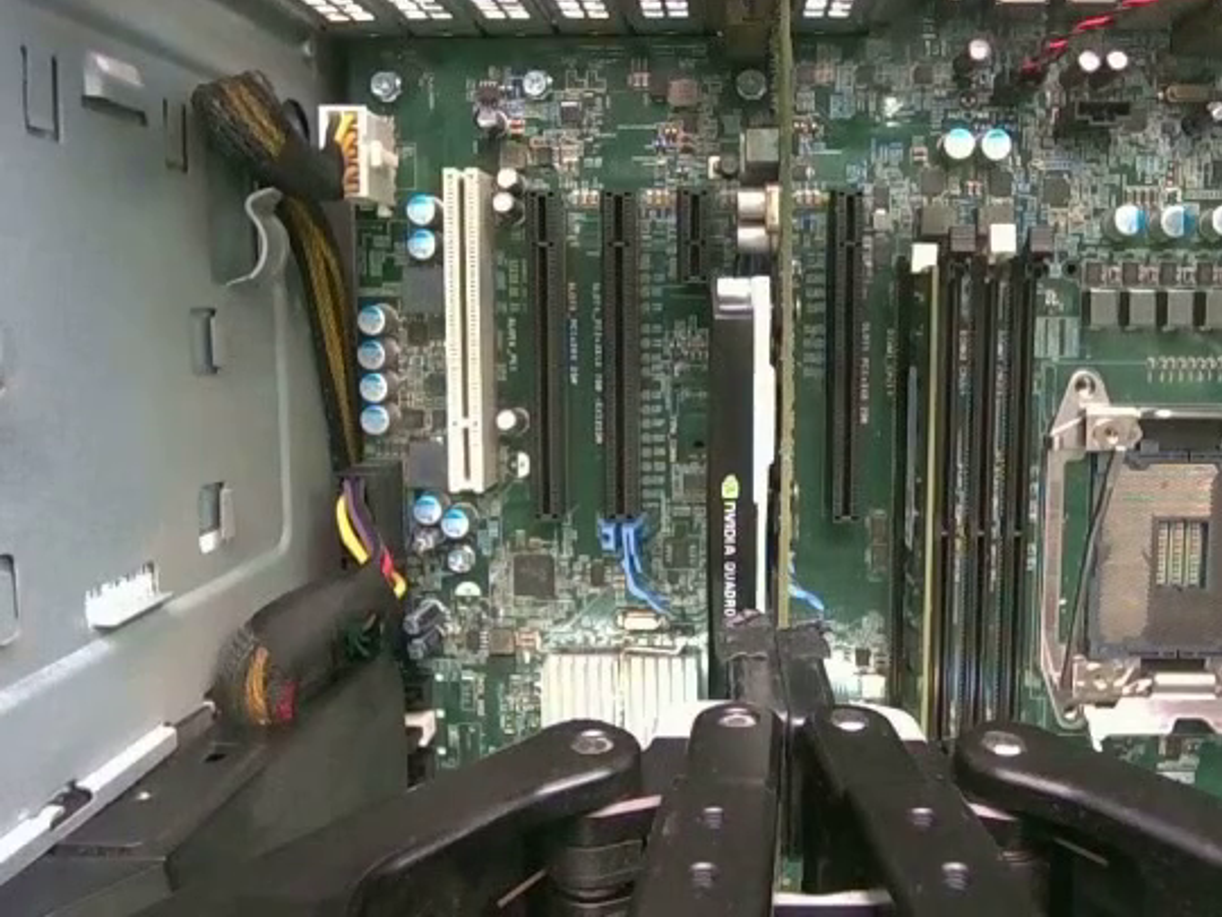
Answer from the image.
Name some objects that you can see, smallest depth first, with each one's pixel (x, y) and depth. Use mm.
black cable bundle: [243, 116]; 177 mm
black cable bundle: [293, 648]; 188 mm
blue cable: [614, 537]; 245 mm

